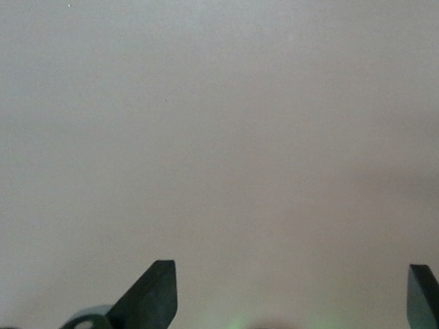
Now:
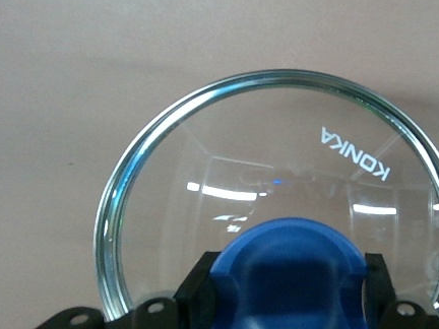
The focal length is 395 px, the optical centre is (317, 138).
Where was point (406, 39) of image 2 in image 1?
[365, 21]
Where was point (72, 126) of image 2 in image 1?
[167, 77]
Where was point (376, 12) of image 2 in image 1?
[346, 5]
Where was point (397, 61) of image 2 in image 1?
[360, 35]
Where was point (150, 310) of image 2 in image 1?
on the gripper
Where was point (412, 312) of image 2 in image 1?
on the gripper
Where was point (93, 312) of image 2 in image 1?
on the gripper
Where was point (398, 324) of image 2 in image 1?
on the gripper
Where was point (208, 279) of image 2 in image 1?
on the gripper
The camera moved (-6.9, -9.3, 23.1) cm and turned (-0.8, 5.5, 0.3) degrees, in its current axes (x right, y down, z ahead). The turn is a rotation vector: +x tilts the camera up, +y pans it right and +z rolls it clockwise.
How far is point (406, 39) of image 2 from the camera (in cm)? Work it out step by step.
Same point in image 1: (365, 21)
Lens distortion: small
With the camera's turn undone = (365, 21) rotated by (0.8, -5.5, -0.3) degrees = (326, 16)
Disparity in x = 326 − 406 = -80 px
Pixels from centre = 326 − 317 = 9 px
Depth = (focal length × move right − pixels from centre × move ahead) ÷ disparity = (395 × (-6.9) − 9 × 23.1) ÷ (-80) = (-2725.5 − 207.9) ÷ (-80) = -2933.4 ÷ (-80) = 36.7 cm
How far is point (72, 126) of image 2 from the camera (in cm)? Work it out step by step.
Same point in image 1: (167, 77)
Lens distortion: small
With the camera's turn undone = (167, 77) rotated by (0.8, -5.5, -0.3) degrees = (121, 70)
Disparity in y = 70 − 126 = -56 px
Pixels from centre = 70 − 138 = -68 px
Depth = (focal length × move down − pixels from centre × move ahead) ÷ disparity = (395 × (-9.3) − (-68) × 23.1) ÷ (-56) = (-3673.5 − (-1570.8)) ÷ (-56) = -2102.7 ÷ (-56) = 37.5 cm
